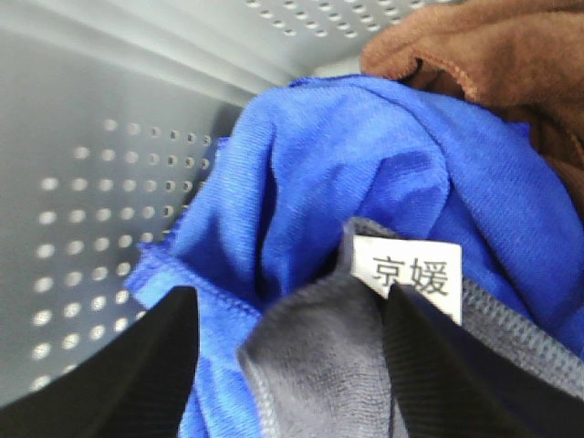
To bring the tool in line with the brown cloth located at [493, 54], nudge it right.
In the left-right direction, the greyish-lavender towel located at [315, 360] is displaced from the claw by 0.008 m right.
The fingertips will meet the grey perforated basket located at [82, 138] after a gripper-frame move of 0.066 m left, 0.039 m up and 0.044 m forward.
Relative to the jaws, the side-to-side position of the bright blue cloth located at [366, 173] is 0.027 m right.
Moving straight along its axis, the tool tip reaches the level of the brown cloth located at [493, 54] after 0.074 m.
